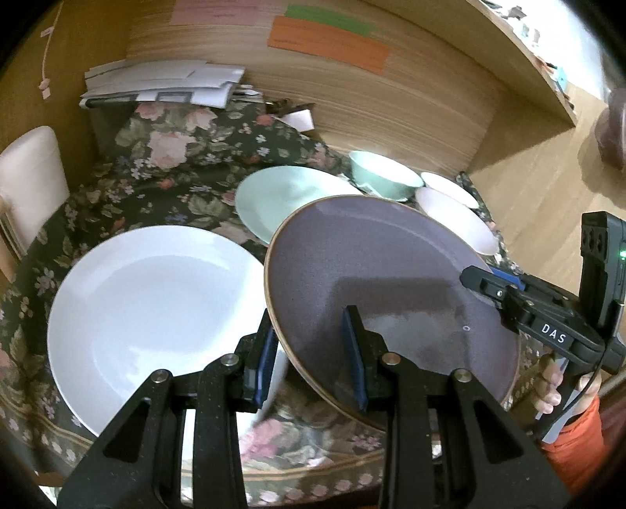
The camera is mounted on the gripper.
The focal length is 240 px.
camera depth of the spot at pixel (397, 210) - 20.3 cm
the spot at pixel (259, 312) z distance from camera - 17.5 cm
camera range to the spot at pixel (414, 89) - 33.6 cm
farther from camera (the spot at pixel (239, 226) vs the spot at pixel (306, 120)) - The spot at pixel (306, 120)
